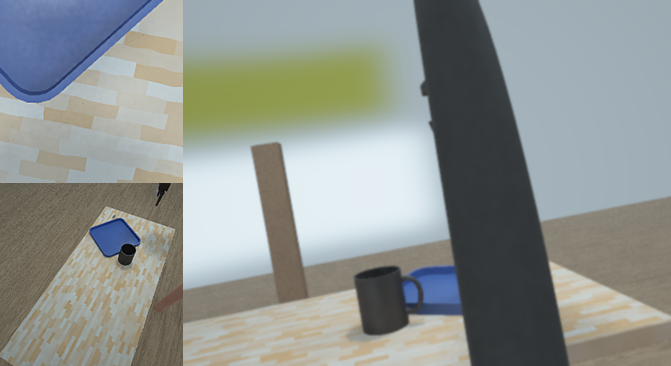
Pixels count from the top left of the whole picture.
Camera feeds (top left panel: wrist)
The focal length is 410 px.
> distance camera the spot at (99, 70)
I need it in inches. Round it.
17
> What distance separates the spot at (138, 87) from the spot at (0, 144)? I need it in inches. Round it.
6
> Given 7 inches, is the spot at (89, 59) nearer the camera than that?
no
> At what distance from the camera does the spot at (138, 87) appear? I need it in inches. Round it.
17
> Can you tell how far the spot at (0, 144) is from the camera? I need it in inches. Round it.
17
